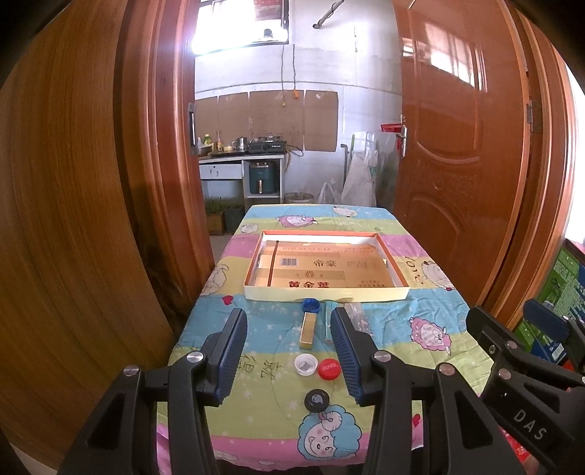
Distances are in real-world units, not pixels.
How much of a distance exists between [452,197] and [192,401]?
3.142ft

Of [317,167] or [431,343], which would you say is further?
[317,167]

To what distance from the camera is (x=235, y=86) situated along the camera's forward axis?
5.850ft

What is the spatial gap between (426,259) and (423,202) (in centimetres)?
55.3

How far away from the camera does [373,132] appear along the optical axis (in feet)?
6.510

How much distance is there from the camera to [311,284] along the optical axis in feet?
1.411

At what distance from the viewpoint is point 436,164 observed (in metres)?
0.767

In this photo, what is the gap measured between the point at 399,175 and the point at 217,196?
173.0 centimetres

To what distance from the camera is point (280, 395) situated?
0.240 m

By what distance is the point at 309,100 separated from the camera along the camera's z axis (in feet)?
6.101

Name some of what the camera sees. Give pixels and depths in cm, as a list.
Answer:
- white cap (305, 364): 27.3 cm
- black cap (316, 400): 22.4 cm
- gold box (308, 331): 31.6 cm
- blue cap (311, 304): 38.0 cm
- red cap (329, 369): 26.2 cm
- cartoon-print tablecloth (421, 329): 32.0 cm

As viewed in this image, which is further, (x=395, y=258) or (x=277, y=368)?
(x=395, y=258)

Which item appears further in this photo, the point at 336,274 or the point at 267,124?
the point at 267,124

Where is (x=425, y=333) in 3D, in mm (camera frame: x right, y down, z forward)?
(226, 130, 311)

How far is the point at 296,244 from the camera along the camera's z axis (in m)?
0.565

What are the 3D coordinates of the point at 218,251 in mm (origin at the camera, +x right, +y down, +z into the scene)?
(-610, -30, 1831)

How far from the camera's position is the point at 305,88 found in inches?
70.61

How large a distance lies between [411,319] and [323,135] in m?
2.161
